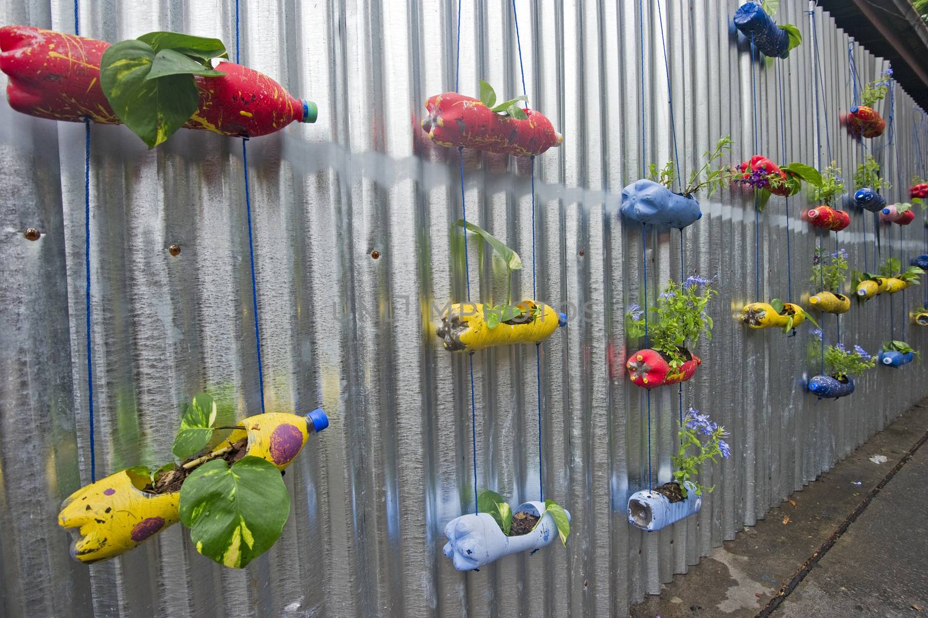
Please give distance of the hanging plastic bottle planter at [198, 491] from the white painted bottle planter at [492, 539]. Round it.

50 cm.

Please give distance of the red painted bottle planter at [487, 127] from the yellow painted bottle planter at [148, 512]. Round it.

73 cm.

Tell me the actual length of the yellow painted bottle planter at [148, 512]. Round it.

32 cm.

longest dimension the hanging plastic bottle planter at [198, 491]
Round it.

32 cm.

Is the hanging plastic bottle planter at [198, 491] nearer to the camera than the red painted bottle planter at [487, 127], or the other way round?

The hanging plastic bottle planter.

